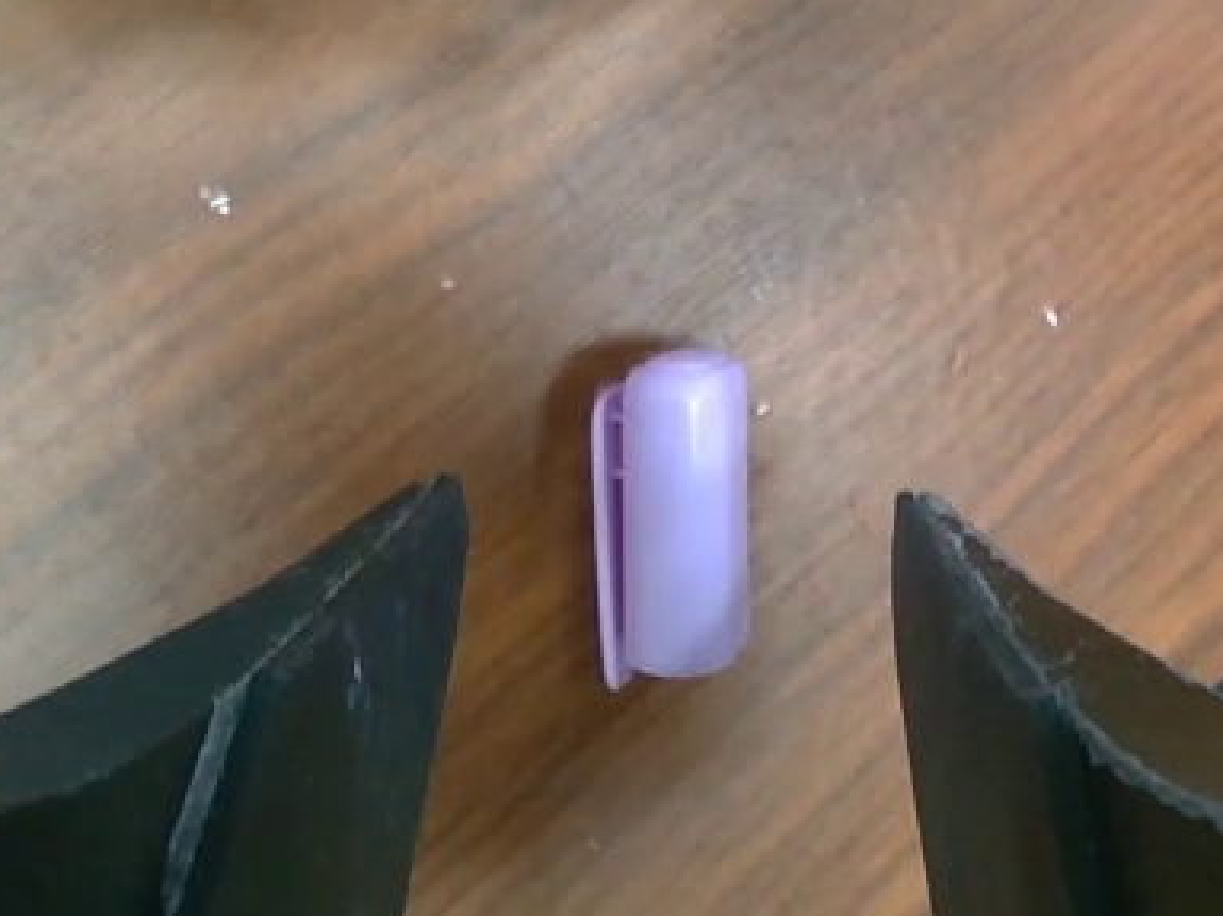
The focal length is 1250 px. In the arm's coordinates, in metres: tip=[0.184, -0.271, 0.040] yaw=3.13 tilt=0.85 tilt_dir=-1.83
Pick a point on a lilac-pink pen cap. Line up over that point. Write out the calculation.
Lilac-pink pen cap: pixel (675, 419)
Spot straight below the gripper: (654, 500)
Error right in the picture ≈ 0.002 m
Error up in the picture ≈ 0.010 m
Picture right, in the arm's axes = (cos(yaw), sin(yaw)) = (cos(3.13), sin(3.13)) = (-1.000, 0.012)
Picture up, in the arm's axes = (-sin(yaw), cos(yaw)) = (-0.012, -1.000)
Move = error right × picture right + error up × picture up = 0.002 × (-1.000, 0.012) + 0.010 × (-0.012, -1.000) = (-0.002, -0.010) m
Goal = tip + move = (0.184, -0.271) + (-0.002, -0.010) = (0.182, -0.281) m
Distance to move = √((-0.002)² + (-0.010)²) = 0.010 m
Already lined up (within 0.02 m)? 0.010 < 0.02, so yes
